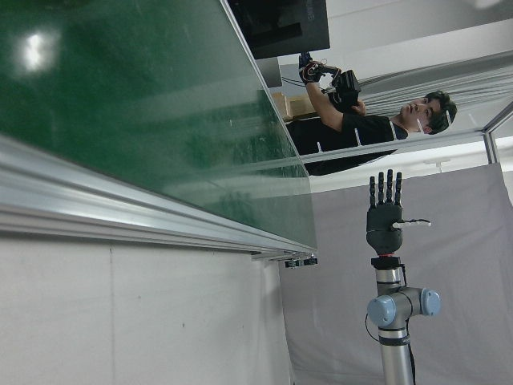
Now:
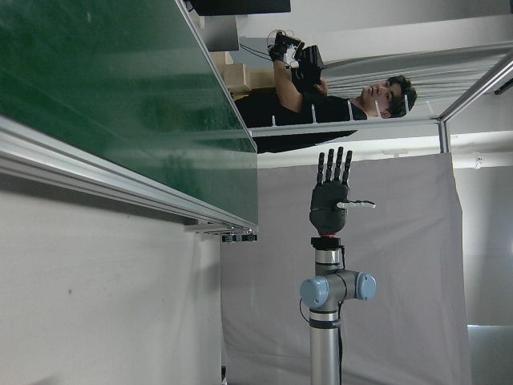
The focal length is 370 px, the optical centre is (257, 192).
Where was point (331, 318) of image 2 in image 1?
[400, 335]
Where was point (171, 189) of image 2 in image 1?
[273, 236]
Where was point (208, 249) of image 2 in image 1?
[270, 274]
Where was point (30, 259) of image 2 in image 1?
[157, 300]
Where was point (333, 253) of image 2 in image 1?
[393, 271]
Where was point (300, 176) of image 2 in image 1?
[351, 197]
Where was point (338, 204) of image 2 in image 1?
[394, 225]
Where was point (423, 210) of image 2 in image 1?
[478, 222]
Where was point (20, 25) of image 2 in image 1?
[211, 151]
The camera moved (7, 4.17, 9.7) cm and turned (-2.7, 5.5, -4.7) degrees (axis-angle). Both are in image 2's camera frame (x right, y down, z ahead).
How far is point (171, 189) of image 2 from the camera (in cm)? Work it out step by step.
In image 1: (273, 236)
Lens distortion: small
Without the rotation = (273, 236) rotated by (2.7, -5.5, 4.7) degrees = (235, 218)
Shift in x = 235 - 171 = 64 px
Pixels from centre = 235 - 257 = -22 px
Depth = (focal length × move right - pixels from centre × move ahead) / shift = (370 × 7 - (-22) × 9.7) / 64 = (2590 - (-213.4)) / 64 = 2803.4 / 64 = 43.8 cm
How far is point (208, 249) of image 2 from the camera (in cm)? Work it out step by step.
In image 1: (270, 274)
Lens distortion: small
Without the rotation = (270, 274) rotated by (2.7, -5.5, 4.7) degrees = (229, 255)
Shift in x = 229 - 208 = 21 px
Pixels from centre = 229 - 257 = -28 px
Depth = (focal length × move right - pixels from centre × move ahead) / shift = (370 × 7 - (-28) × 9.7) / 21 = (2590 - (-271.6)) / 21 = 2861.6 / 21 = 136.3 cm
